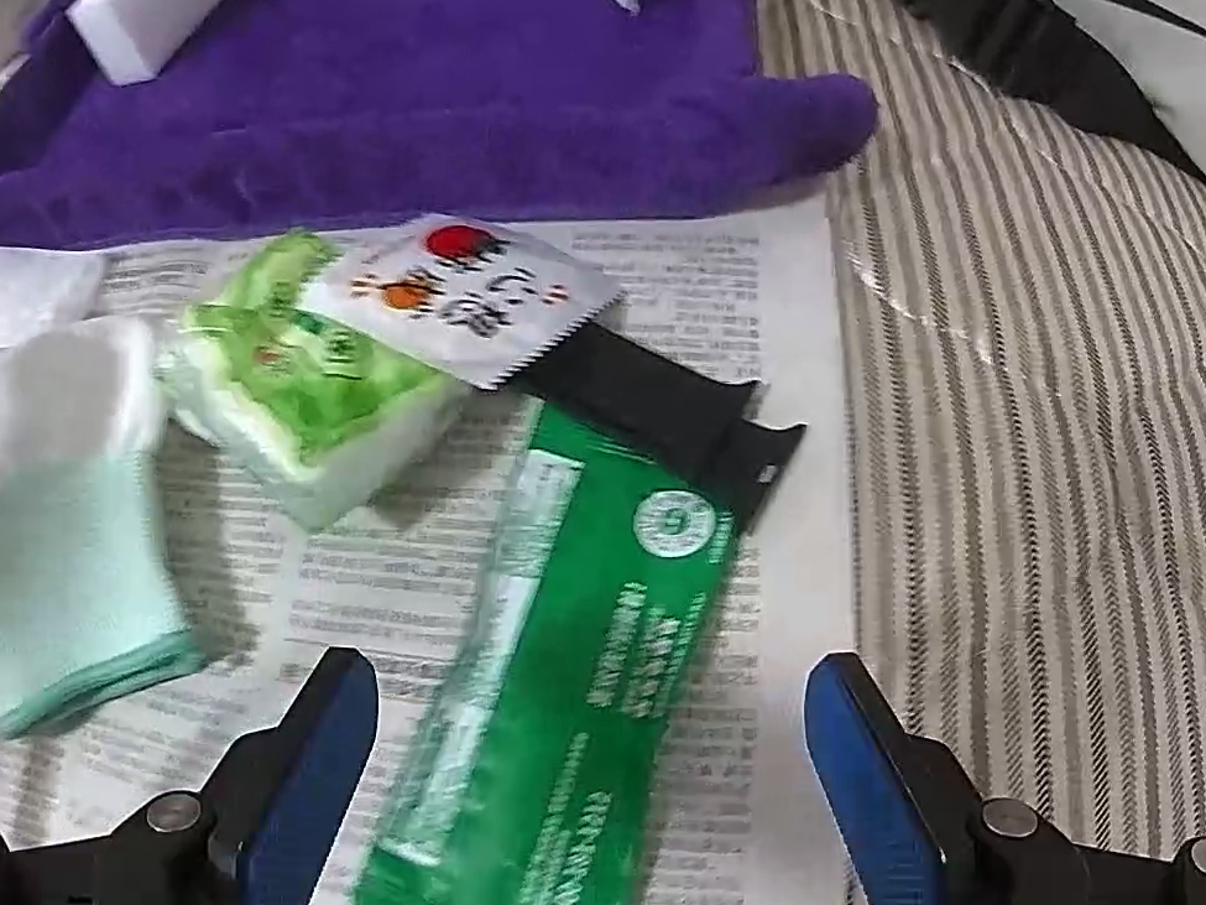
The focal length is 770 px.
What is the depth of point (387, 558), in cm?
17.7
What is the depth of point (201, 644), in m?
0.17
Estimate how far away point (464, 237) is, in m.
0.20
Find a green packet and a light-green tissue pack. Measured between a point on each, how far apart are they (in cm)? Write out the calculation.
Green packet: pixel (511, 833), depth ≈ 14.2 cm
Light-green tissue pack: pixel (318, 409), depth ≈ 15.8 cm
Offset in the image plane ≈ 9.7 cm
Depth offset = 15.8 - 14.2 = 1.6 cm
Distance = √(offset in the image plane² + depth offset²) = √(9.7² + 1.6²) = 9.8 cm
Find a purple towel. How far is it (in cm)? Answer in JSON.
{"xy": [393, 62], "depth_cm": 25.3}
